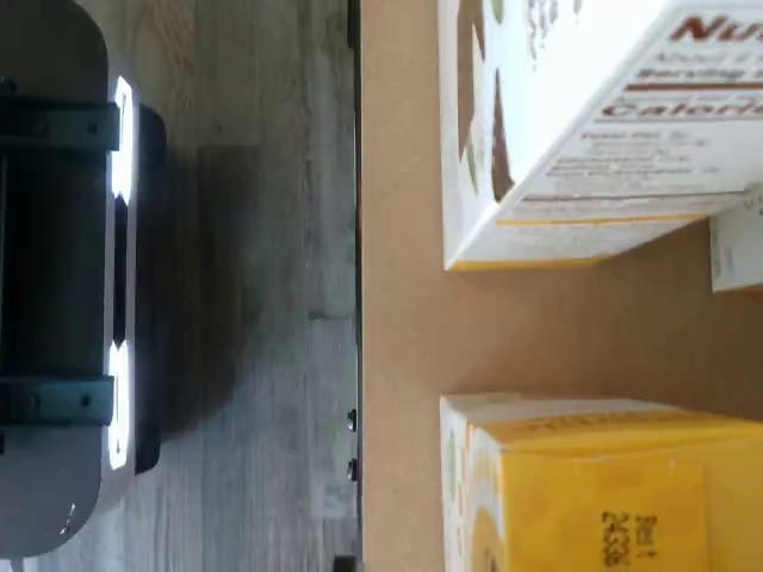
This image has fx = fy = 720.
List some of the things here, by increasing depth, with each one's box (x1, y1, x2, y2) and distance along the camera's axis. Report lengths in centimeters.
1. white cardboard box: [439, 0, 763, 269], 9.4 cm
2. yellow cardboard box: [441, 393, 763, 572], 11.7 cm

